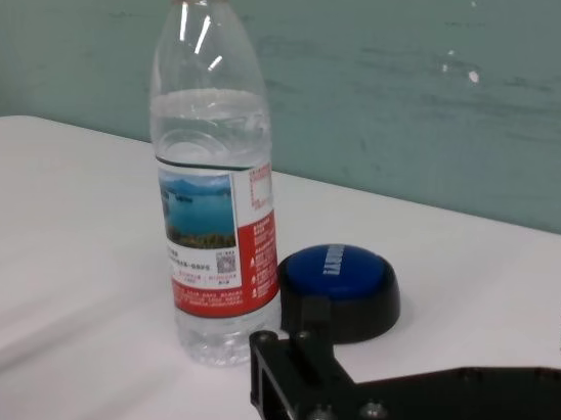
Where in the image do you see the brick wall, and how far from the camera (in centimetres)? I can't see the brick wall here.
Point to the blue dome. <338, 277>
